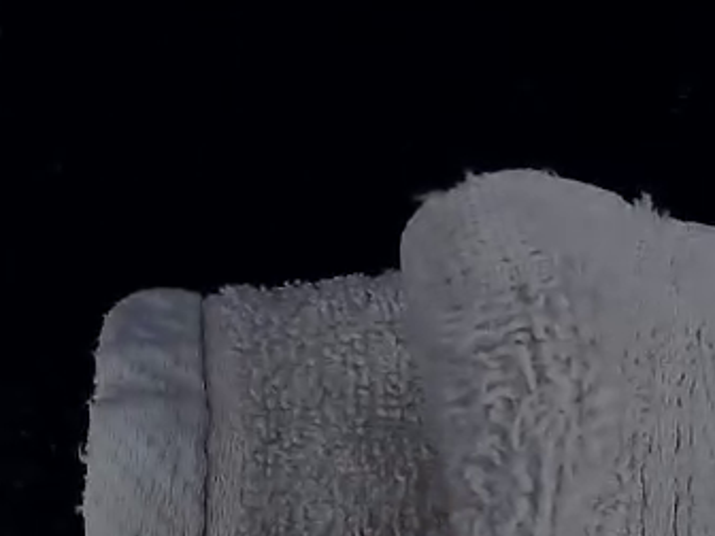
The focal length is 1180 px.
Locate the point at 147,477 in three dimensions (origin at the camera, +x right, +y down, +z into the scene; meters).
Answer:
(-0.026, 0.025, 0.137)

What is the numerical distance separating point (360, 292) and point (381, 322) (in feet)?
0.048

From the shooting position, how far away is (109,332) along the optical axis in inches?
6.52

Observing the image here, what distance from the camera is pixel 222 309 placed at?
15.8cm

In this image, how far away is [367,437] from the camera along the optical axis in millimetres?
140

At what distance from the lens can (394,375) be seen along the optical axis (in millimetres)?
143

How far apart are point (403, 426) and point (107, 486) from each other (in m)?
0.037

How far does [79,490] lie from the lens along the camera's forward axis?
165mm

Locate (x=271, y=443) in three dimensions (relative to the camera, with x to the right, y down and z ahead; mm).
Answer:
(-11, 21, 140)

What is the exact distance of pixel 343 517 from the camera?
0.445 ft

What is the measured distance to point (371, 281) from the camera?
169 millimetres

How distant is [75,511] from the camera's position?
0.165 metres

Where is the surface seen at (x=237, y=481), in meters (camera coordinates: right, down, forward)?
(-0.015, 0.025, 0.137)

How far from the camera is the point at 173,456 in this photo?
0.454ft
